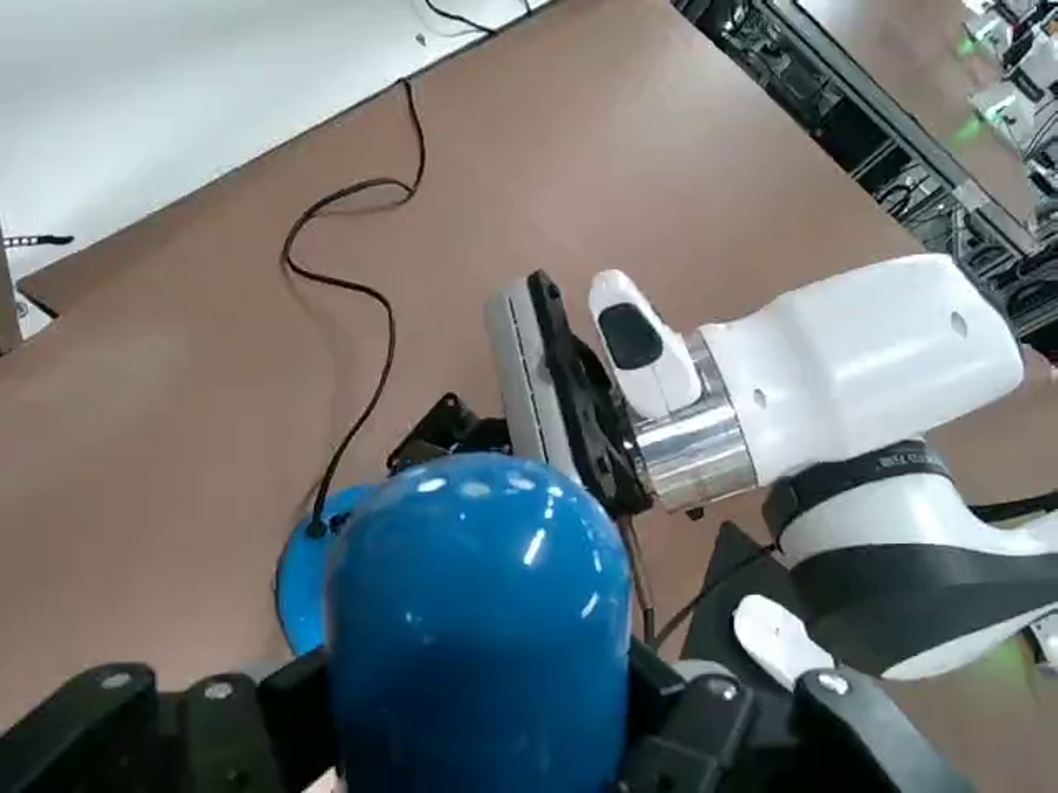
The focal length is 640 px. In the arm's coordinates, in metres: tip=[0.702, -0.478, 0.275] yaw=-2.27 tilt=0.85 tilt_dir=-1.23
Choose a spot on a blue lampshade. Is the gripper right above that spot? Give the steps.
Blue lampshade: pixel (478, 620)
Spot straight below the gripper: (498, 613)
Offset right in the image ≈ -0.025 m
Offset up in the image ≈ -0.016 m
Image right, in the arm's axes = (cos(yaw), sin(yaw)) = (cos(-2.27), sin(-2.27)) = (-0.644, -0.765)
Image up, in the arm's axes = (-sin(yaw), cos(yaw)) = (0.765, -0.644)
Move = offset right · image right + offset up · image up = -0.025 · (-0.644, -0.765) + (-0.016) · (0.765, -0.644) = (0.004, 0.029) m
New position = tip + move = (0.702, -0.478) + (0.004, 0.029) = (0.706, -0.449) m
Length of the move = √(0.004² + 0.029²) = 0.029 m
Lined up (within 0.02 m)? 0.029 ≥ 0.02, so no
